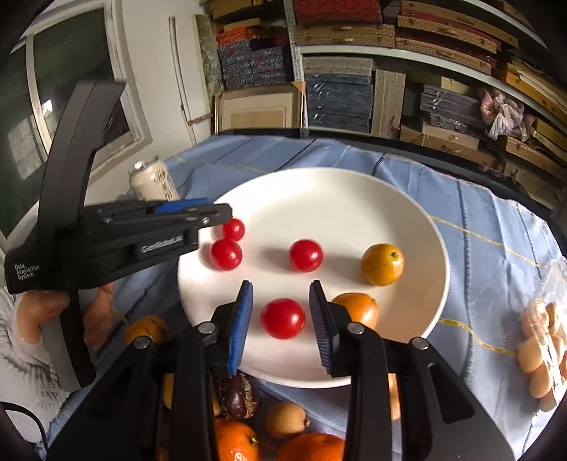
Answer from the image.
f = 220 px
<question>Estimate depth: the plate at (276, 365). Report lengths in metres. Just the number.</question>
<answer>0.127</answer>
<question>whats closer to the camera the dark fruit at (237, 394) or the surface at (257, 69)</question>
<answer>dark fruit at (237, 394)</answer>
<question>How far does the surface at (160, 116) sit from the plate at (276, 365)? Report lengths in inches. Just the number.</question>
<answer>57.0</answer>
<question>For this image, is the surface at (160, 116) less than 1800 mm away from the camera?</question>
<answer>yes</answer>
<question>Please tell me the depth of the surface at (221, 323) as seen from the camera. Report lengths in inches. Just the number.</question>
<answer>3.2</answer>
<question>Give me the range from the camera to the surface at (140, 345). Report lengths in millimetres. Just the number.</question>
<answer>59</answer>
